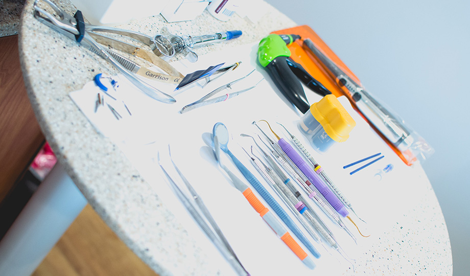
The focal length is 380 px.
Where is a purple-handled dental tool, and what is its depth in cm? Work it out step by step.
Position in the image: (312, 178)
Edge pixels: (261, 119), (366, 236)
Apparent span = sqrt((366 - 261)^2 + (236 - 119)^2) = 157 px
True span ≈ 16.1 cm
Depth = focal length * true span / apparent span = 380 * 16.1 / 157 = 39.0 cm
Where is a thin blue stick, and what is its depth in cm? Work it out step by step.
Position in the image: (361, 160)
Edge pixels: (343, 167), (381, 153)
Apparent span = sqrt((381 - 343)^2 + (167 - 153)^2) = 40 px
True span ≈ 4.9 cm
Depth = focal length * true span / apparent span = 380 * 4.9 / 40 = 46.6 cm
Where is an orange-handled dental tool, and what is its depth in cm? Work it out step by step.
Position in the image: (264, 211)
Edge pixels: (213, 148), (312, 269)
Apparent span = sqrt((312 - 213)^2 + (269 - 148)^2) = 156 px
True span ≈ 13.8 cm
Depth = focal length * true span / apparent span = 380 * 13.8 / 156 = 33.6 cm
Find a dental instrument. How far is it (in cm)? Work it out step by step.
Position in the image: (259, 188)
Edge pixels: (213, 127), (316, 257)
Apparent span = sqrt((316 - 213)^2 + (257 - 127)^2) = 166 px
True span ≈ 15.5 cm
Depth = focal length * true span / apparent span = 380 * 15.5 / 166 = 35.5 cm
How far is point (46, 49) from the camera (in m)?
0.328
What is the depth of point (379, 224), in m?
0.413
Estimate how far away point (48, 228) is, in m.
0.397
